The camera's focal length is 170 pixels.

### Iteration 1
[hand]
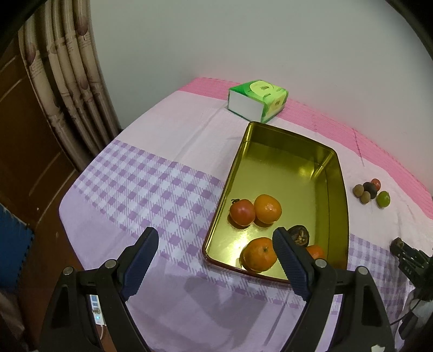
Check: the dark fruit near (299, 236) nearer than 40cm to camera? Yes

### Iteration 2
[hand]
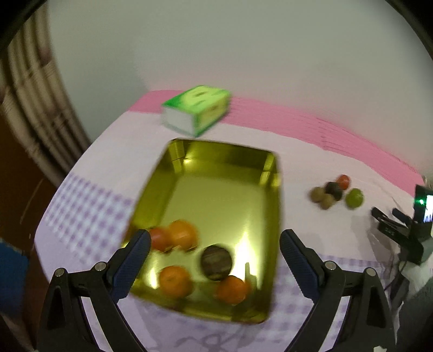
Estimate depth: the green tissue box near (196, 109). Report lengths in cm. 29.9cm
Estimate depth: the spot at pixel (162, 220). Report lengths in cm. 23.2cm
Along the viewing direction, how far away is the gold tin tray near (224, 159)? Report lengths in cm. 28.8cm
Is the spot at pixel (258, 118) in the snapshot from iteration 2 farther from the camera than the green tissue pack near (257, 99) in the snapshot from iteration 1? Yes

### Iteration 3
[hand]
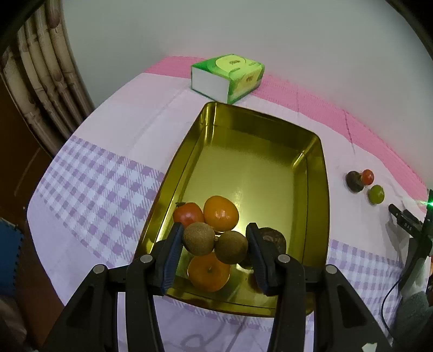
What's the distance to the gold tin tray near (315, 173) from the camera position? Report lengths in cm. 20.5cm
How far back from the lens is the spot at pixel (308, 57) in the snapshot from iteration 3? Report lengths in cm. 28.9cm
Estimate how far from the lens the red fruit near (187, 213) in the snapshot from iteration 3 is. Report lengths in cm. 16.5cm
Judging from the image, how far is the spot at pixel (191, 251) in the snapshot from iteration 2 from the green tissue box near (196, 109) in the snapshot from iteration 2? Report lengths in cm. 24.9cm
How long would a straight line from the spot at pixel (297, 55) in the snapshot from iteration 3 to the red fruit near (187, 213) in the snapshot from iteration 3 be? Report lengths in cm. 45.9cm
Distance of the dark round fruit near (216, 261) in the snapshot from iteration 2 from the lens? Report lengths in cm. 15.9cm
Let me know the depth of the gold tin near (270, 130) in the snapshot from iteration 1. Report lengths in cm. 27.6cm
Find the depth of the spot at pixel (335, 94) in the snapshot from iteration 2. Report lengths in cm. 33.3cm
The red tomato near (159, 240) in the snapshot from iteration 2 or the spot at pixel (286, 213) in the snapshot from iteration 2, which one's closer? The red tomato near (159, 240) in the snapshot from iteration 2
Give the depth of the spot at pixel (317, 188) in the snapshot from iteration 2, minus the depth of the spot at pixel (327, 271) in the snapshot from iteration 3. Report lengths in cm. 18.8cm
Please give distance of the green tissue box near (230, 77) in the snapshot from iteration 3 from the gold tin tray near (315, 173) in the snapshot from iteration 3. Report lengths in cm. 20.5cm
